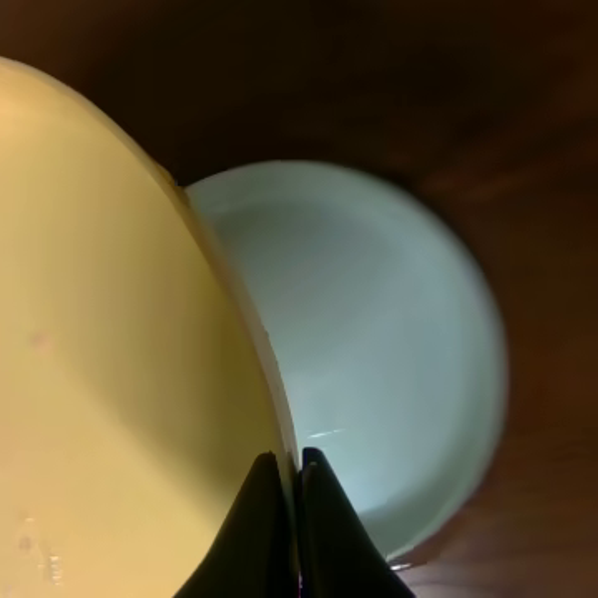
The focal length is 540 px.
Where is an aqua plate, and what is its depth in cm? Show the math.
Location: (372, 333)
Edge pixels: (303, 161), (456, 509)
Apparent span = sqrt((456 - 303)**2 + (509 - 161)**2) = 380 px
True span ~ 17.1 cm
Depth = focal length * true span / apparent span = 540 * 17.1 / 380 = 24.3 cm
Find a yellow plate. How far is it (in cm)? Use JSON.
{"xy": [15, 348], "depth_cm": 12.5}
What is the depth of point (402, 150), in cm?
24.9
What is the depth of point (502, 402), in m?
0.243
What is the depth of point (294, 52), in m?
0.257
